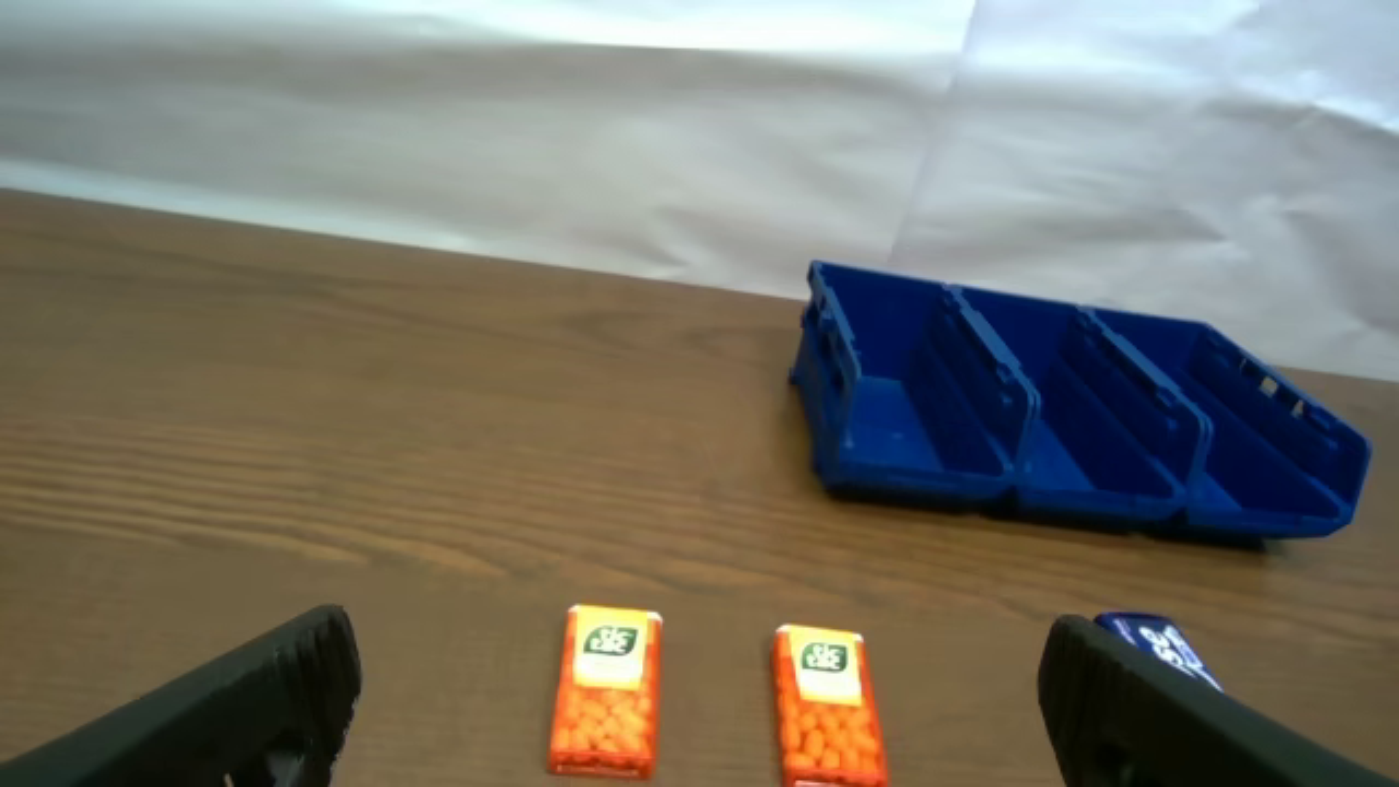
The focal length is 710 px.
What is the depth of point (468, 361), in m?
0.462
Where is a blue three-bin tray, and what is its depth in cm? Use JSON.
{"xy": [997, 403], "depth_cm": 39.4}
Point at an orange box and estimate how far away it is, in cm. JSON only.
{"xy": [608, 674], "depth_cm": 27.3}
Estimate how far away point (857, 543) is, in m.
0.372
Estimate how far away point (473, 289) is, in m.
0.549
